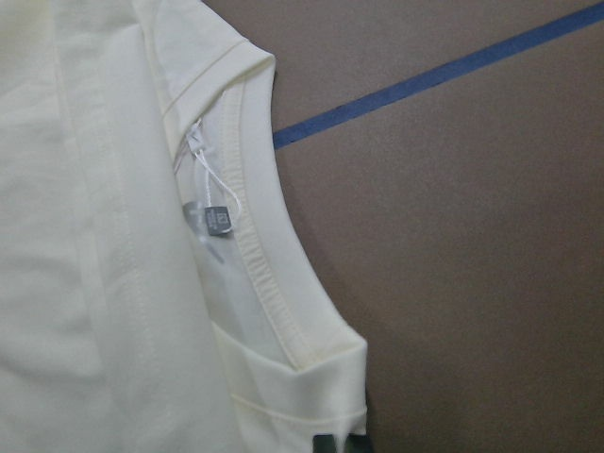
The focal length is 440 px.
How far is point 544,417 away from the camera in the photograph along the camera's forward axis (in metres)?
0.16

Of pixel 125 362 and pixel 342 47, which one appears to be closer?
pixel 125 362

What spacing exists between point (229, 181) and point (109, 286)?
7.4cm

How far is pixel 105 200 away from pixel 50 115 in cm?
8.4

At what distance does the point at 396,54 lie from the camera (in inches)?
9.21

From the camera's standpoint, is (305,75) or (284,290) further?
(305,75)

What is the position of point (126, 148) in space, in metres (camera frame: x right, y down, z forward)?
(-0.092, -0.040, 0.227)

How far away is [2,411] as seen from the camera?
196mm

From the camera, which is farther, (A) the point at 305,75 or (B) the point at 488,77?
(A) the point at 305,75

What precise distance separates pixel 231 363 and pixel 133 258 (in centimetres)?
6.6

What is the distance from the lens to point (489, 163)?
0.20 meters

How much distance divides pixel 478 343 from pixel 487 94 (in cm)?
12.1

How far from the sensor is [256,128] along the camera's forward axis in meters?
0.23

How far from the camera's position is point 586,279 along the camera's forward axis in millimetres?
176

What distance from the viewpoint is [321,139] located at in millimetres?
224

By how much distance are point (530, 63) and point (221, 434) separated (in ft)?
0.73

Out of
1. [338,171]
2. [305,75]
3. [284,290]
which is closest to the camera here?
[284,290]

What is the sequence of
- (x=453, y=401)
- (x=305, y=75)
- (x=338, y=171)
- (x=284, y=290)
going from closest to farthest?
(x=453, y=401)
(x=284, y=290)
(x=338, y=171)
(x=305, y=75)

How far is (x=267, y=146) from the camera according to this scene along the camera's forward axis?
0.734ft

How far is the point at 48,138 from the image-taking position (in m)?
0.25

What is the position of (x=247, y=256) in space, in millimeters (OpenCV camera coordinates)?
(-26, 14, 202)

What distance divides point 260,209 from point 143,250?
5.7 cm

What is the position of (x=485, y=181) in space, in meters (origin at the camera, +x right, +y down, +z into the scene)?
(0.083, -0.020, 0.199)
